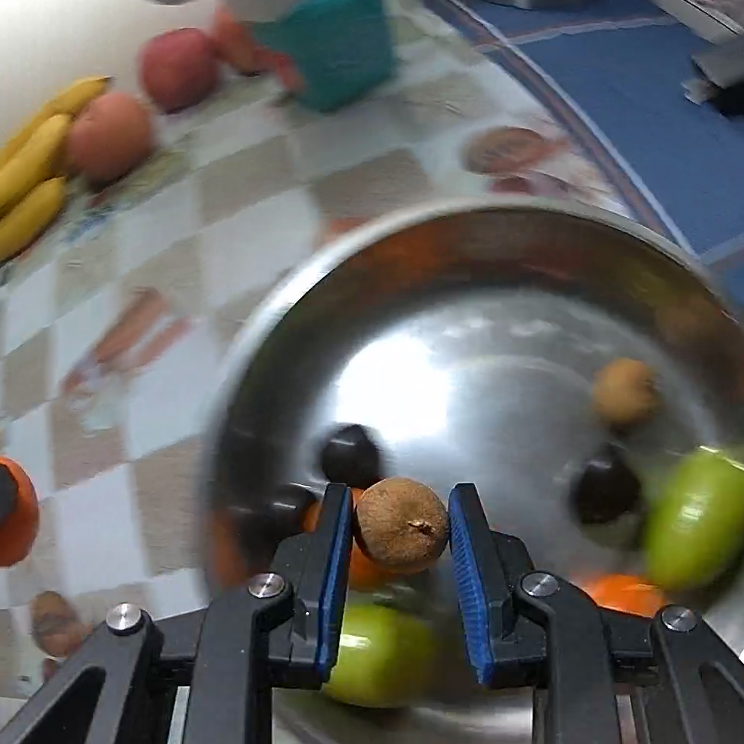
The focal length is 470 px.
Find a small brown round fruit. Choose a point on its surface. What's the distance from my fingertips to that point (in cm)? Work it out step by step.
Where the fingertips would meet: pixel (398, 506), depth ≈ 12.9 cm
Small brown round fruit: pixel (402, 525), depth ≈ 11.3 cm
Forward = object depth - fingertip depth = 11.3 - 12.9 = -1.6 cm
Right of the fingertips ≈ 0.1 cm
Down from the fingertips ≈ 0.0 cm
Total distance = √(forward² + right² + down²) = √((-1.6)² + 0.1² + 0.0²) = 1.6 cm
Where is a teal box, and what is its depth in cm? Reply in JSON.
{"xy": [341, 38], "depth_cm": 22.8}
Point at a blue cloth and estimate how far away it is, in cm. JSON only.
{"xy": [663, 106], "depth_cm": 23.1}
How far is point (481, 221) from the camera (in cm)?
18.6
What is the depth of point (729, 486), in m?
0.12
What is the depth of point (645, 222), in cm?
20.3
